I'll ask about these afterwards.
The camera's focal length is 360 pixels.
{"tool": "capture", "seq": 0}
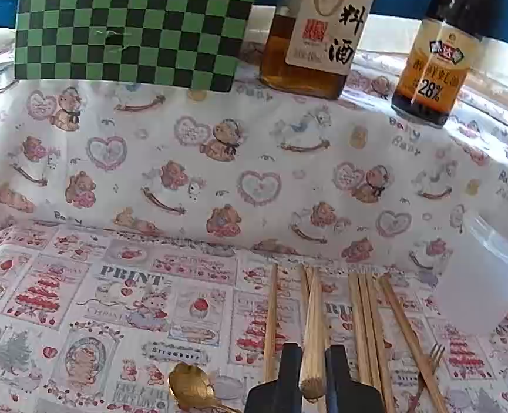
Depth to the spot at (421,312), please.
29.6 cm.
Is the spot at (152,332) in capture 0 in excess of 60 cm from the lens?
No.
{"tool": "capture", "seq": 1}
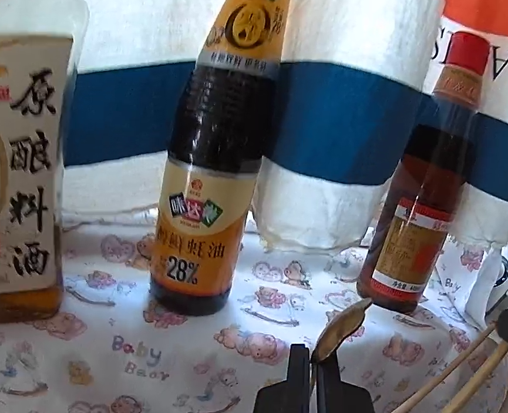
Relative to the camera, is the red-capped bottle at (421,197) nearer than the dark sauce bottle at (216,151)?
No.
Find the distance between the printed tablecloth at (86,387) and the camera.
18.5 cm.
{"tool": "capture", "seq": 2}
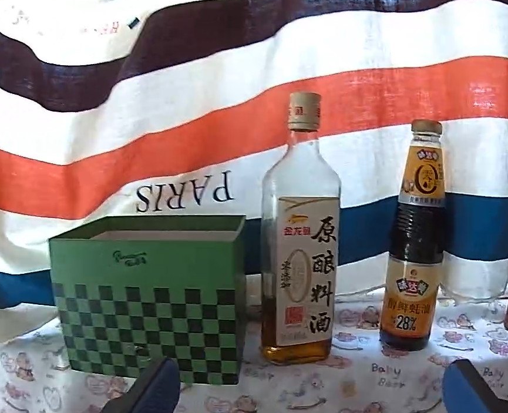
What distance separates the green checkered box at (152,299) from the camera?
28.3 cm.
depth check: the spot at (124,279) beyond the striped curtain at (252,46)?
No.
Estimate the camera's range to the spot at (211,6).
32.9 cm.
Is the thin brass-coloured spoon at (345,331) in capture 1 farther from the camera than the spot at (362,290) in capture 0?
No.
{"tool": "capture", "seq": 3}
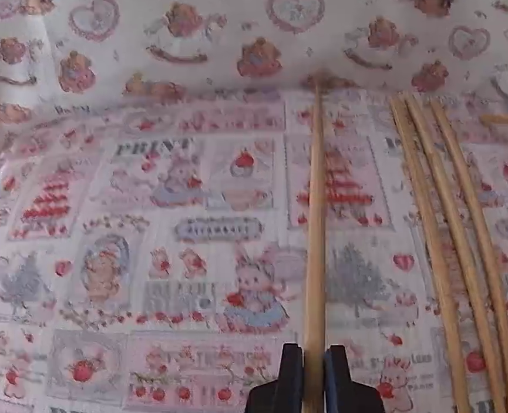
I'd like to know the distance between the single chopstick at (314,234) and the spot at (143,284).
8.3 cm.
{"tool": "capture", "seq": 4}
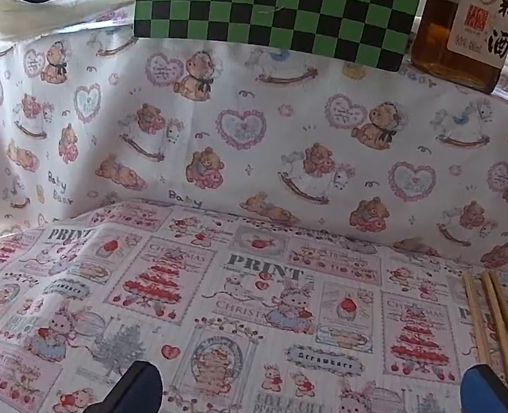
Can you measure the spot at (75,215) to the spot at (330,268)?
23.3 cm.
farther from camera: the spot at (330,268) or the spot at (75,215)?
The spot at (75,215).
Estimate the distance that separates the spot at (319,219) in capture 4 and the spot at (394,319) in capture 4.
9.8 cm.
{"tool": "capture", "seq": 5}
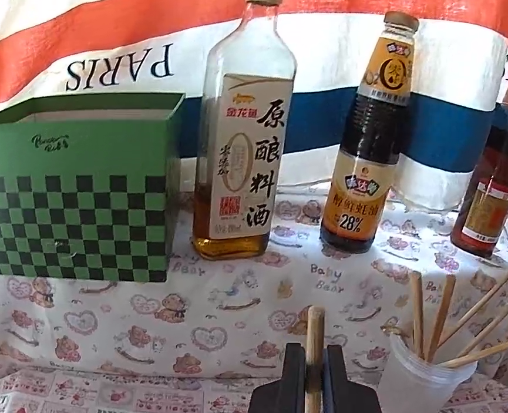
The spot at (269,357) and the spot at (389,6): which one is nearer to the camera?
The spot at (389,6).
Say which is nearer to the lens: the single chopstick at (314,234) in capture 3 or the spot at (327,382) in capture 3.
The spot at (327,382) in capture 3.
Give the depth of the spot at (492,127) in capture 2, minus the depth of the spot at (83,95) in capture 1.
7.4 cm.
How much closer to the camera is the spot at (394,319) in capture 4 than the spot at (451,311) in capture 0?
7.0 cm.
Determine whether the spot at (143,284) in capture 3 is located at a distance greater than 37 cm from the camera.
No.
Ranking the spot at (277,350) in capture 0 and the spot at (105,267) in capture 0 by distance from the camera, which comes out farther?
The spot at (105,267) in capture 0.
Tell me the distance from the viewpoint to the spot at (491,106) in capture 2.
27.8 cm.
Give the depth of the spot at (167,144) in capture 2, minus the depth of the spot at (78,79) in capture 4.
11.9 cm.
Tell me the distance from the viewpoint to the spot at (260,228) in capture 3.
17.8 cm.
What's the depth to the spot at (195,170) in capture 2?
40.7 cm.
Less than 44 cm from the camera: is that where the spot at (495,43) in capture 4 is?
Yes.
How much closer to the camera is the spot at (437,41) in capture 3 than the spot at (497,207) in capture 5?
13.9 cm.
